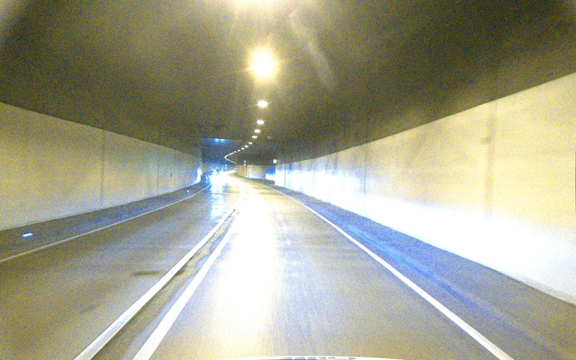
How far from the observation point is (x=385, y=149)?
15461 mm

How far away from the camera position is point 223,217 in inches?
685

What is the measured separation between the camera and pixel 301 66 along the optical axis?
51.8 feet

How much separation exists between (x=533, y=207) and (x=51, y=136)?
11829mm

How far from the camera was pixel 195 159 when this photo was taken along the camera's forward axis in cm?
4847

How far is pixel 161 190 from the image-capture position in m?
27.8

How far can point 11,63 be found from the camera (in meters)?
10.9

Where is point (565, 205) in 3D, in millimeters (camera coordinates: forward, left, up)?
(6014, -3383, -333)

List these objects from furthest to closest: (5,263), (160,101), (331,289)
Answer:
(160,101)
(5,263)
(331,289)

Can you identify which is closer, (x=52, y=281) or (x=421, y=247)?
(x=52, y=281)

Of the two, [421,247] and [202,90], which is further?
[202,90]

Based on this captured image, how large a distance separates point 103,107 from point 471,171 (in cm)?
1316

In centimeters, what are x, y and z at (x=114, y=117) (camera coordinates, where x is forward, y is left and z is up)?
(1844, 680, 218)

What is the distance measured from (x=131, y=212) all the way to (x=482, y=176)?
13.2 metres

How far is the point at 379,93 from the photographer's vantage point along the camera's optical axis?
16318 mm

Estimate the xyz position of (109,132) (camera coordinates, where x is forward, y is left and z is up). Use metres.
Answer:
(17.89, 6.78, 1.56)

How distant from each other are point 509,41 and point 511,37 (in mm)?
66

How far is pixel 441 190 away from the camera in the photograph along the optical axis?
1038cm

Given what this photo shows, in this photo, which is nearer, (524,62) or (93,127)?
(524,62)

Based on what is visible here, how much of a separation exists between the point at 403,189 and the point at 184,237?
5.97 meters

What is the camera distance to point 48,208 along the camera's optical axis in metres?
13.0

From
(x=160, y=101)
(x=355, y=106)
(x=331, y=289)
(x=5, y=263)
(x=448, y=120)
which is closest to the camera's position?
(x=331, y=289)

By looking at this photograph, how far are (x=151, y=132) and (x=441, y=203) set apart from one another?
59.3 feet
